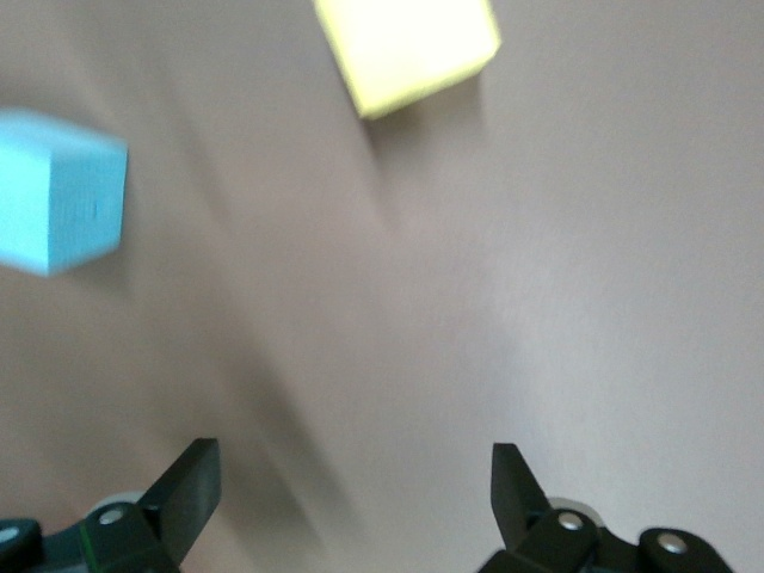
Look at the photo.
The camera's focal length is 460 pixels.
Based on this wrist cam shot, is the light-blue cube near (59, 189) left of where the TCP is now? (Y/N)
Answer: Y
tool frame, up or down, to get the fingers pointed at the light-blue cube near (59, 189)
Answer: Up
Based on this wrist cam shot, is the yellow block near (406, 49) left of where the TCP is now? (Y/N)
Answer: N
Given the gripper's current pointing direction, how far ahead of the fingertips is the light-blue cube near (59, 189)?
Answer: Around 2.5 inches
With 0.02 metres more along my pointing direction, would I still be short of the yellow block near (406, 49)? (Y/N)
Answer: Y
